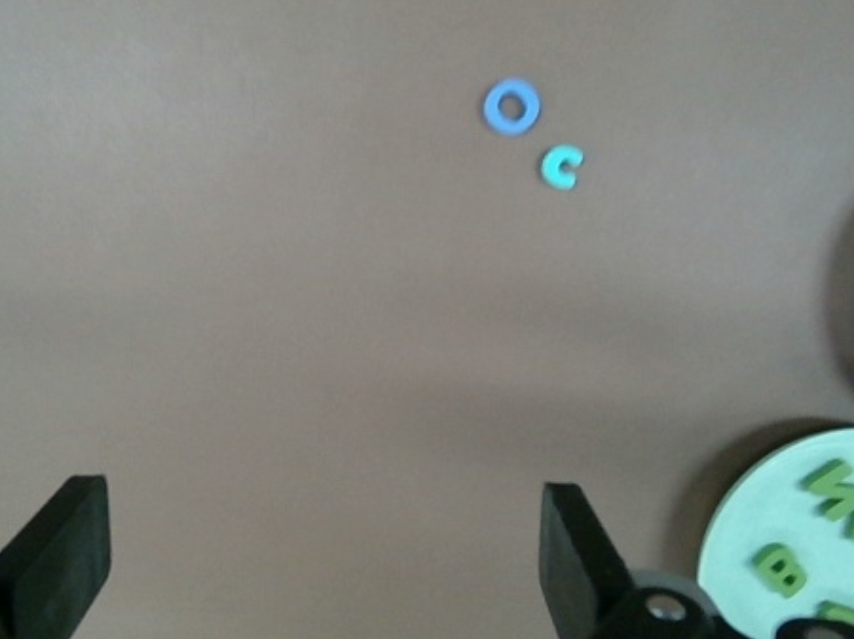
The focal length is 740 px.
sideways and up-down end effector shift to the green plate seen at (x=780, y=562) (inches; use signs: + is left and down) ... (-10.8, +6.8)
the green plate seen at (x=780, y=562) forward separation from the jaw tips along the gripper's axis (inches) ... 11.6
